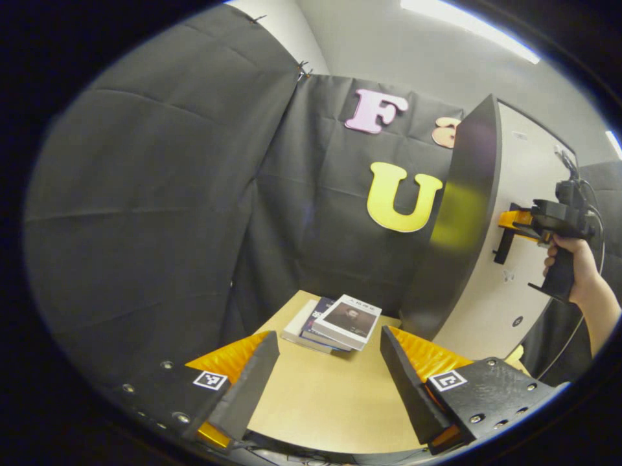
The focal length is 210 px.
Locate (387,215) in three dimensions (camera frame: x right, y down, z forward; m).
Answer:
(0.408, -0.109, 1.046)

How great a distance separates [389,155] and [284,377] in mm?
1298

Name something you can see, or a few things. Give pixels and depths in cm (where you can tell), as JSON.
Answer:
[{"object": "door", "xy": [466, 213], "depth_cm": 52.5}, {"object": "table", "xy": [330, 408]}]

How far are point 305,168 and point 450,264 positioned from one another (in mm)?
932

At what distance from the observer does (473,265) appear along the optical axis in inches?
16.42

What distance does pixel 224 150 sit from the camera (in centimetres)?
88.4

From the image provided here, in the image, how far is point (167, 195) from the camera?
695mm

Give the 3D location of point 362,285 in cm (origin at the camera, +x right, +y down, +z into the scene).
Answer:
(29.0, 34.2, 111.5)

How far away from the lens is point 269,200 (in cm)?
118.5

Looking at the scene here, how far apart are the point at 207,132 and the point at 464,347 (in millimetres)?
1414

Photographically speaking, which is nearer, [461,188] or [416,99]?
[461,188]

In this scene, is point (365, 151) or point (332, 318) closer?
point (332, 318)

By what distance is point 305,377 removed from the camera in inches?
20.68

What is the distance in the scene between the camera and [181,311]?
0.827m

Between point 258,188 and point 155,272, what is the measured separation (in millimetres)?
794

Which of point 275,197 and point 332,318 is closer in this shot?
point 332,318

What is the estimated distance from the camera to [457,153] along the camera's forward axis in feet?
2.247

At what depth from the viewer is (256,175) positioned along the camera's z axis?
1.178 meters
